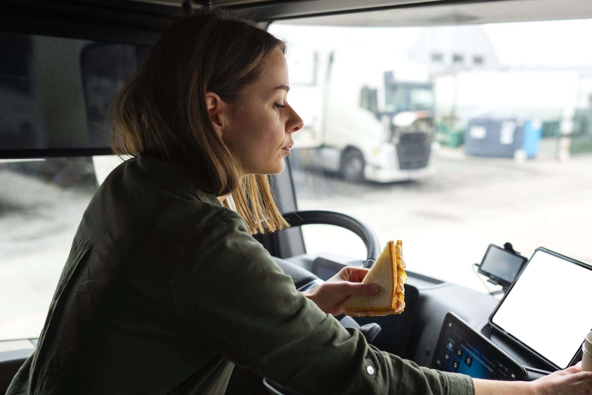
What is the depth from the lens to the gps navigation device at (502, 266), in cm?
165.0
